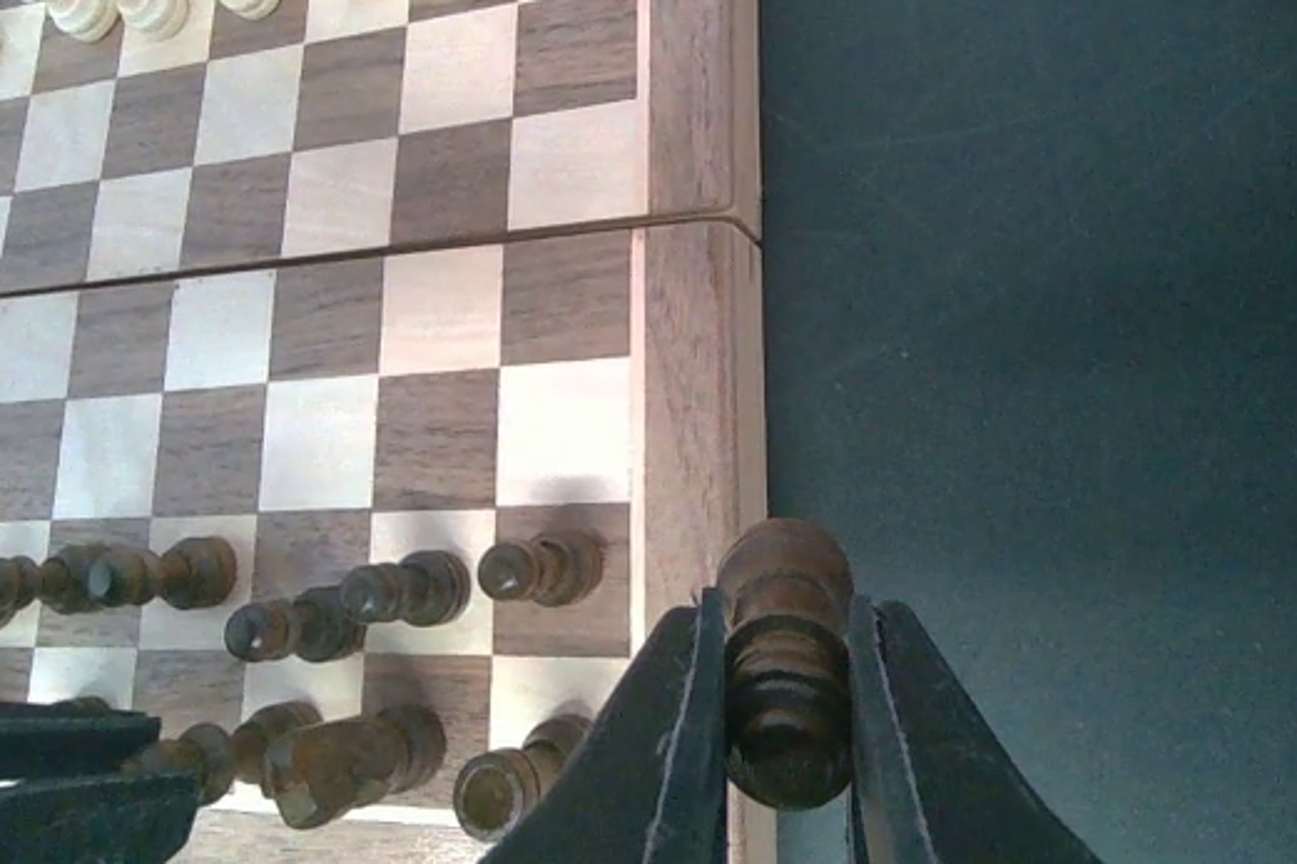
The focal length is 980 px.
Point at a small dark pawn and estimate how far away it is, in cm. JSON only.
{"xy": [553, 568], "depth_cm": 18.3}
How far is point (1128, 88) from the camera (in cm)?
21.3
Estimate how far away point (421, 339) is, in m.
0.217
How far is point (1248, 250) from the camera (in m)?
0.199
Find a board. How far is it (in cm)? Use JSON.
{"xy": [576, 93], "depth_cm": 22.0}
